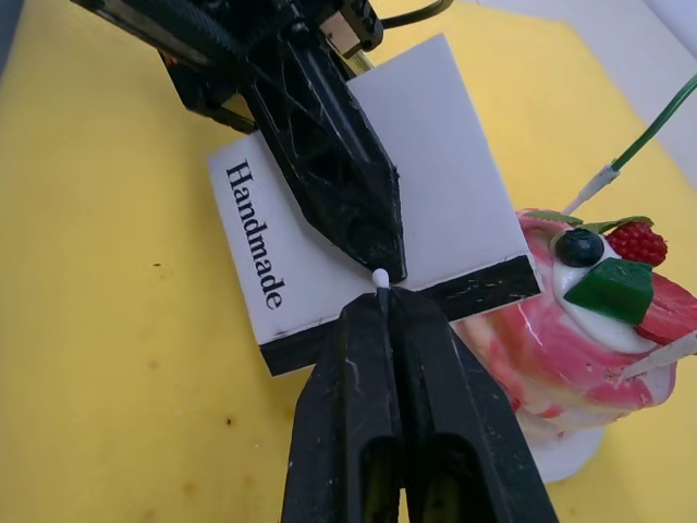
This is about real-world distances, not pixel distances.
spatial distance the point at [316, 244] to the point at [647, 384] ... 5 inches
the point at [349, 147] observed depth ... 4 inches
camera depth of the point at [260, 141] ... 5 inches
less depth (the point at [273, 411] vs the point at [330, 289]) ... The point at [330, 289]
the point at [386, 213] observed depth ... 4 inches
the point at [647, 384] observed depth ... 6 inches
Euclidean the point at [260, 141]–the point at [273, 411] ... 4 inches
